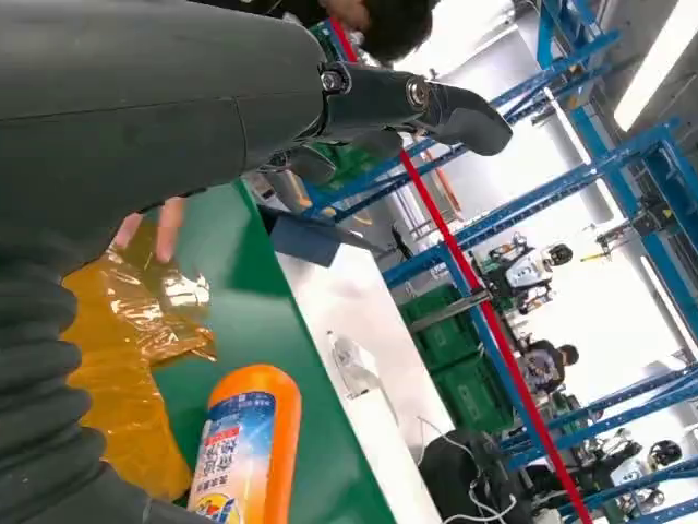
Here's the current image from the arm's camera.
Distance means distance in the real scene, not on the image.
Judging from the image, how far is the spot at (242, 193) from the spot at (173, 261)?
The straight-line distance between the spot at (242, 193) and the spot at (173, 261) is 24.3 centimetres.
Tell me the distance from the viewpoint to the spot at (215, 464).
In this image, the depth of the spot at (215, 464) is roughly 39.0 centimetres.
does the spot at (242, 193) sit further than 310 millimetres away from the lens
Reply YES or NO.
YES.
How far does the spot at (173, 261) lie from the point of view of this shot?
From the lens, the spot at (173, 261) is about 54.7 centimetres away.
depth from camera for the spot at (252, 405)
The spot at (252, 405) appears at a camera distance of 42.8 centimetres.
